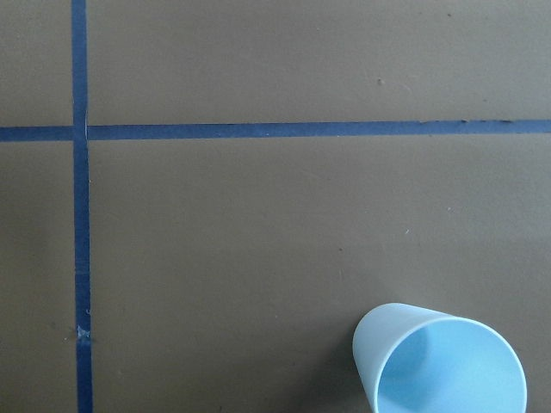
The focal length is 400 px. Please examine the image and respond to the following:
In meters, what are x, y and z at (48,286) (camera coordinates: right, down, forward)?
(-0.150, 0.051, 0.265)

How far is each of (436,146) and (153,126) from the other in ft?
0.646

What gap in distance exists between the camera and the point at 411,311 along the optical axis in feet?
0.752

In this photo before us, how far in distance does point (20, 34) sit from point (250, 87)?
160 millimetres

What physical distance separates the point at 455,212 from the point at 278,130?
0.446 ft

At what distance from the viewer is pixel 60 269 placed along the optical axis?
10.45 inches

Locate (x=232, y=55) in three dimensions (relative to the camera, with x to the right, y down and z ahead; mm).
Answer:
(-30, -106, 277)

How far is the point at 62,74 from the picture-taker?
0.270m

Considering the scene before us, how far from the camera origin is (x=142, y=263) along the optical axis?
0.269 m

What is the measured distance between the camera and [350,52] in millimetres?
281

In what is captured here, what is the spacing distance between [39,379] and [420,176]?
11.44 inches

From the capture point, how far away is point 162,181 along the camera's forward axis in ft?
0.890

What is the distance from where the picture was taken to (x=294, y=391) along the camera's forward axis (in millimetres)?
271

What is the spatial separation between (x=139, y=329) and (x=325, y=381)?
0.429ft

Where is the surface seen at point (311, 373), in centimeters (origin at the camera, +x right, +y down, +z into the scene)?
(2.4, 11.2, 27.2)

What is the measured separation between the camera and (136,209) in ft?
0.885

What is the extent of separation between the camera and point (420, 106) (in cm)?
28.2

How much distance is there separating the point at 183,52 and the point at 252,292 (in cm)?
17.1
